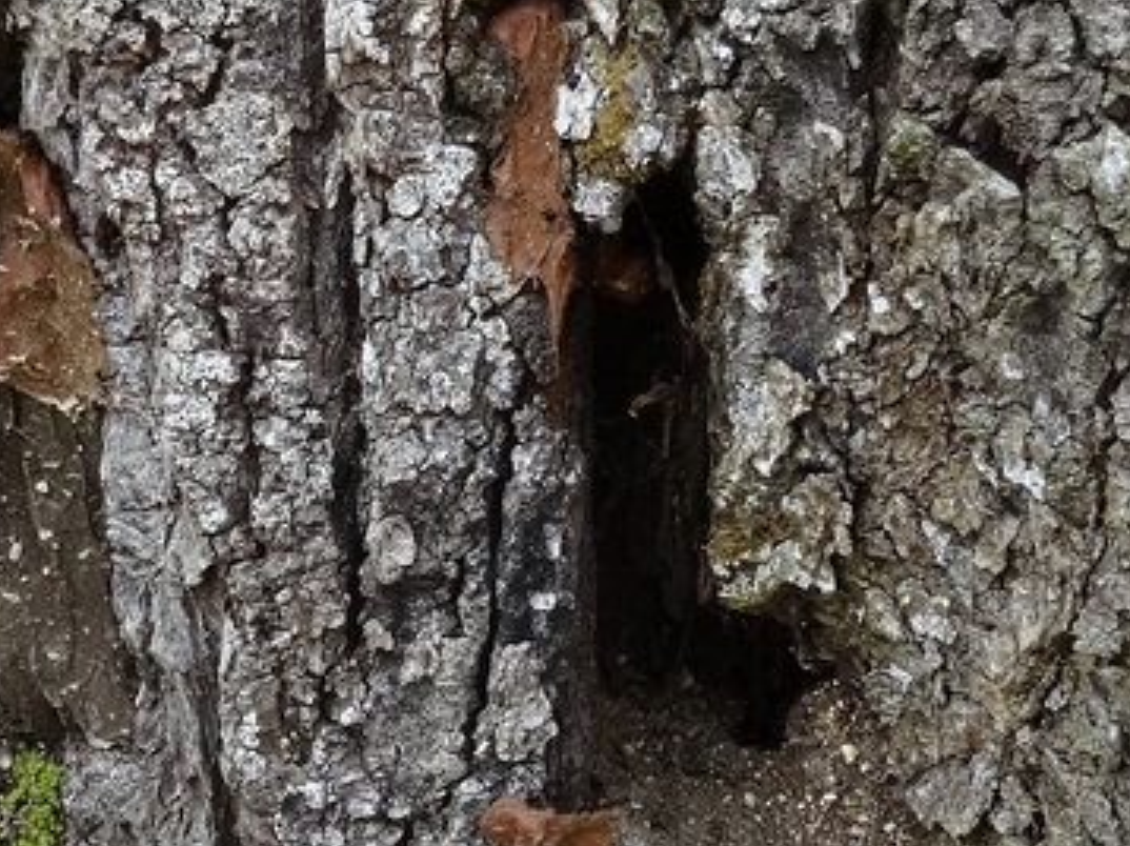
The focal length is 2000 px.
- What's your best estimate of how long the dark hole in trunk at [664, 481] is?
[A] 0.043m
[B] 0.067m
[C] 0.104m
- C
